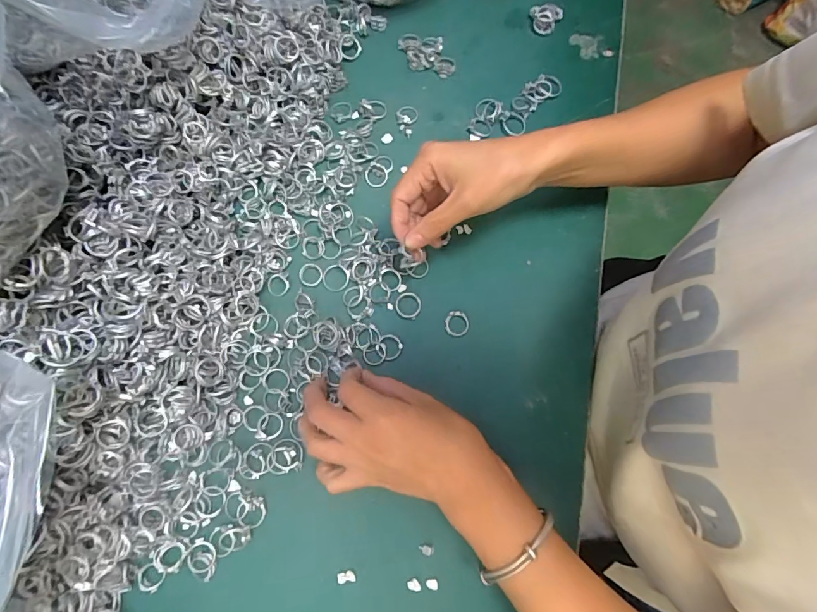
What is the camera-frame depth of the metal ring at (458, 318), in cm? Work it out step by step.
Opposite edges: (457, 310), (457, 337)
Physical size parallel to the image plane ≈ 2.3 cm
Apparent size = 337 - 310 = 27 px
Focal length ≈ 430 px
Depth = focal length * physical size / apparent size = 430 * 2.3 / 27 = 36.6 cm
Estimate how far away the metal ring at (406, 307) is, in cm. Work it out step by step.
Opposite edges: (408, 292), (408, 319)
Physical size parallel to the image plane ≈ 2.3 cm
Apparent size = 319 - 292 = 27 px
Depth = focal length * physical size / apparent size = 430 * 2.3 / 27 = 36.6 cm
